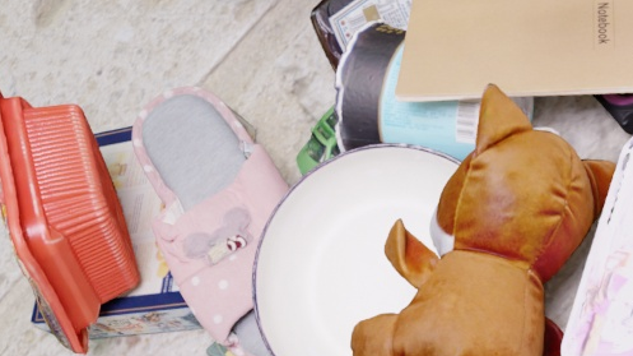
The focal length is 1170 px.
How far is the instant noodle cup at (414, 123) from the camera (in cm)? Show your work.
Edge pixels: (333, 107), (478, 105)
Actual size ~ 10.5 cm
Size in the image = sqrt((478 - 333)**2 + (107 - 105)**2) = 145 px
Distance = focal length * actual size / size in the image = 1170 * 10.5 / 145 = 84.7 cm
